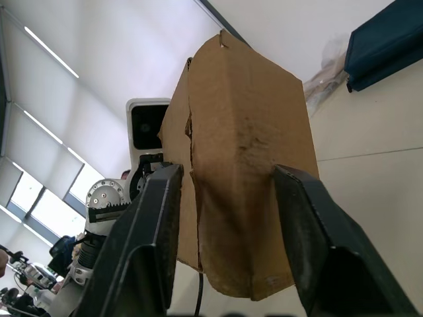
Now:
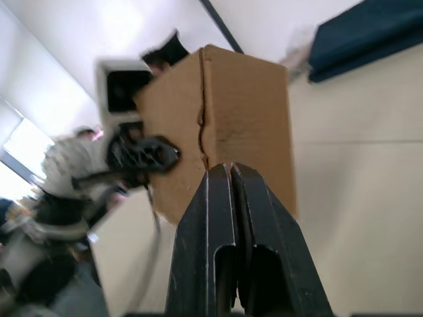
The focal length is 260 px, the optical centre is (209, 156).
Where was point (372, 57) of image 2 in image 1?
[420, 51]
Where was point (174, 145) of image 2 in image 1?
moved
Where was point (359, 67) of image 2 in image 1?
[405, 66]
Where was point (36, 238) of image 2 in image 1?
[78, 278]
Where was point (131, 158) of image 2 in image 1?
moved
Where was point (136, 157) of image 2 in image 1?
moved
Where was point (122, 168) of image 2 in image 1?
moved
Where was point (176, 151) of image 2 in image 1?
moved
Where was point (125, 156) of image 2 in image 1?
moved
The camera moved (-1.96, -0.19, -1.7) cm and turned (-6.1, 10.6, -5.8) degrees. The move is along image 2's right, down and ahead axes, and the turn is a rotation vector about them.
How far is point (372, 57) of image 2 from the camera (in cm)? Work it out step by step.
Match in image 1: (420, 51)
Lens distortion: small
With the camera's turn undone = (420, 51) rotated by (6.1, -10.6, 5.8) degrees = (366, 51)
Shift in x = 366 - 372 = -6 px, too small to triangulate
Depth ≈ 47.2 cm
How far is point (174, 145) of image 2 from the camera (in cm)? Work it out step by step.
Match in image 1: it moved, so can't triangulate
Depth ≈ 16.5 cm
